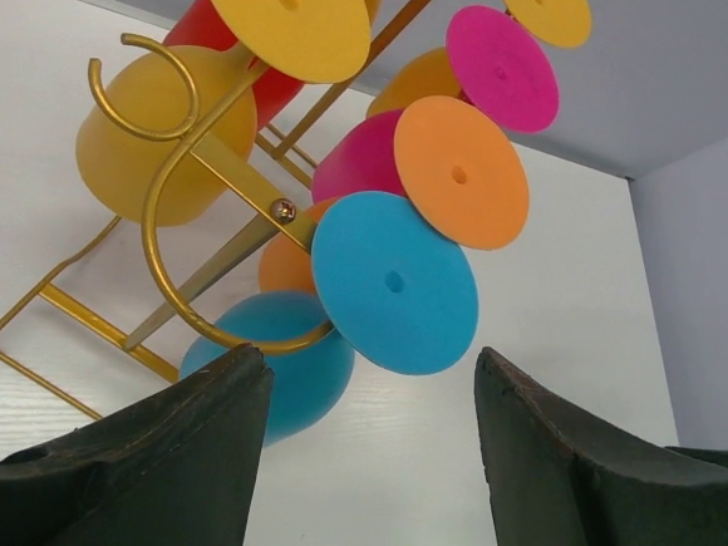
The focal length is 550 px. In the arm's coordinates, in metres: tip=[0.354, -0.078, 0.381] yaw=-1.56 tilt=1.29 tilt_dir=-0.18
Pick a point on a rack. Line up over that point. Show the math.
Rack: at (229, 177)
Going straight down, the gripper lands at: (140, 440)
Offset right in the picture ≈ -0.033 m (as if seen from straight overhead; perspective puts the point's pixel right of the landing spot)
Offset up in the picture ≈ 0.065 m
Picture right, in the arm's axes = (cos(yaw), sin(yaw)) = (cos(-1.56), sin(-1.56)) = (0.011, -1.000)
Picture up, in the arm's axes = (-sin(yaw), cos(yaw)) = (1.000, 0.011)
Move = offset right * picture right + offset up * picture up = -0.033 * (0.011, -1.000) + 0.065 * (1.000, 0.011) = (0.065, 0.034) m
New position = tip + move = (0.354, -0.078) + (0.065, 0.034) = (0.419, -0.044) m
Length of the move = sqrt(0.065^2 + 0.034^2) = 0.073 m
Lined up before moving (within 0.02 m)? 0.073 >= 0.02, so no
